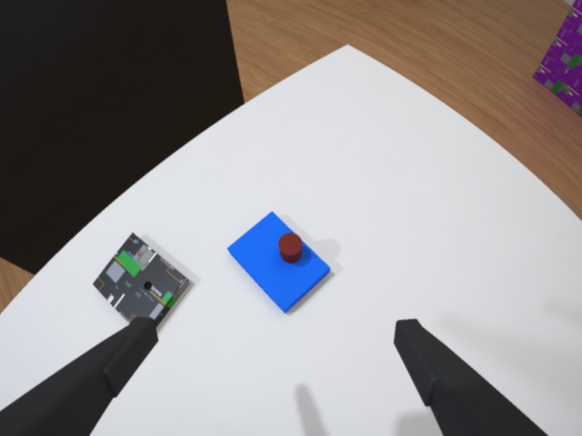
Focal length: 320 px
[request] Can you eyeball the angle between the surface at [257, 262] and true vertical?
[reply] 90°
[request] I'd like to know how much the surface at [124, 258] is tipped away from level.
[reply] 0°
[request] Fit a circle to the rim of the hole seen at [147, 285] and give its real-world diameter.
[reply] 8 millimeters
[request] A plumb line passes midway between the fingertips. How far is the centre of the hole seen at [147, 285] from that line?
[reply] 132 millimeters
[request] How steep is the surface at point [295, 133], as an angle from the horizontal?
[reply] 0°
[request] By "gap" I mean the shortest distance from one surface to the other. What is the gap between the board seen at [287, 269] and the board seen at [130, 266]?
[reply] 43 millimeters
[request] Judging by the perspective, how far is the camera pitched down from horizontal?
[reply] 64°
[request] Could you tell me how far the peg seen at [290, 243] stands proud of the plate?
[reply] 20 millimeters
